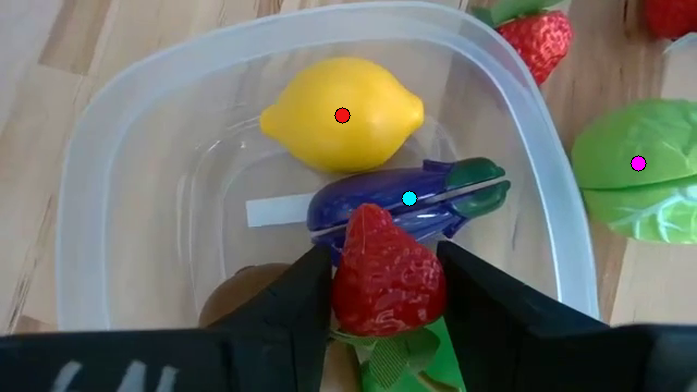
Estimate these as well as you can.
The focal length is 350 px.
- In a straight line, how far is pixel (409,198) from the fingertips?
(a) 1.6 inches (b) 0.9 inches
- b
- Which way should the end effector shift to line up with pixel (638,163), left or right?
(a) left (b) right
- b
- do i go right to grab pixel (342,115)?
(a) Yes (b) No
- b
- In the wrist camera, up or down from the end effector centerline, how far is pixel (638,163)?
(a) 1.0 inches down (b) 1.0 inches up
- b
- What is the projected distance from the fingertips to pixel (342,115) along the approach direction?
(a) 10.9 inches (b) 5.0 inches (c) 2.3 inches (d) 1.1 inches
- d
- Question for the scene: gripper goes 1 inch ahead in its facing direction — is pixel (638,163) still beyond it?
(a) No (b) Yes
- a
